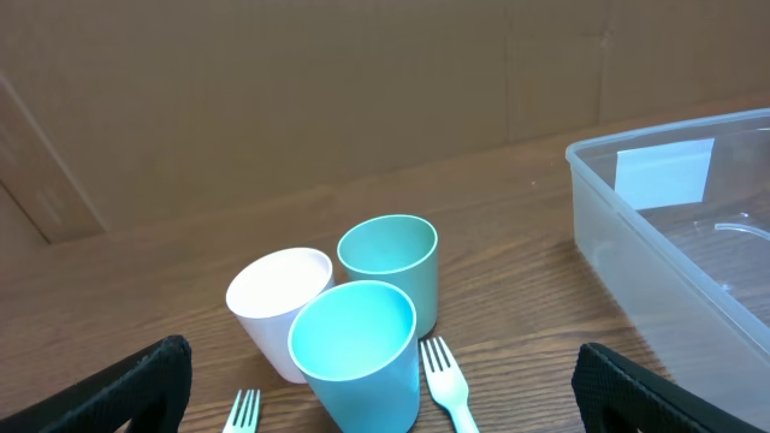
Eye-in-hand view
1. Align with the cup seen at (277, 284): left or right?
left
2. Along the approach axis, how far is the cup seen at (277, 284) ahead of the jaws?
178 mm
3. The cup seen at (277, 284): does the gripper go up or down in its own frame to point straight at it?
down
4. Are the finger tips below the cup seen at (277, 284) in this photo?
yes
